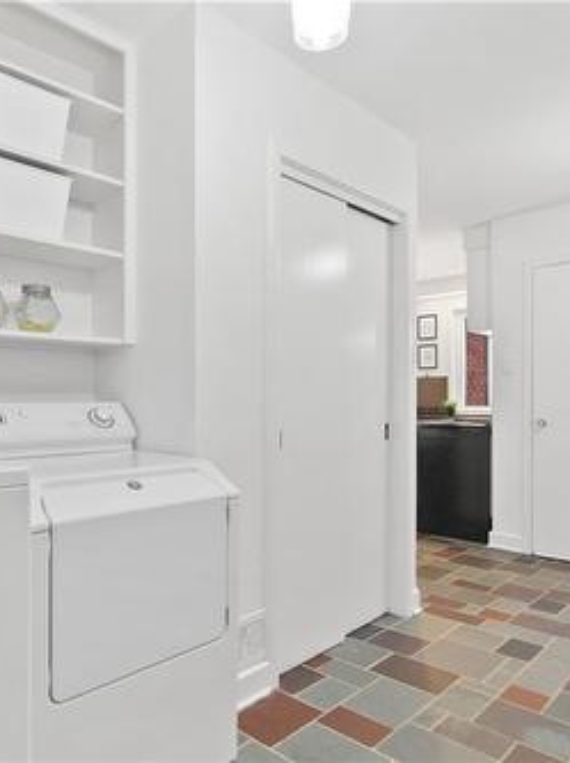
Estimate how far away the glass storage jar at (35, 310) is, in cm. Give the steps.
Edge pixels: (38, 283), (38, 332)
Physical size ≈ 17.0 cm
Size in the image = 332 - 283 = 49 px
Focal length ≈ 590 px
Distance = focal length * physical size / size in the image = 590 * 17.0 / 49 = 204.7 cm
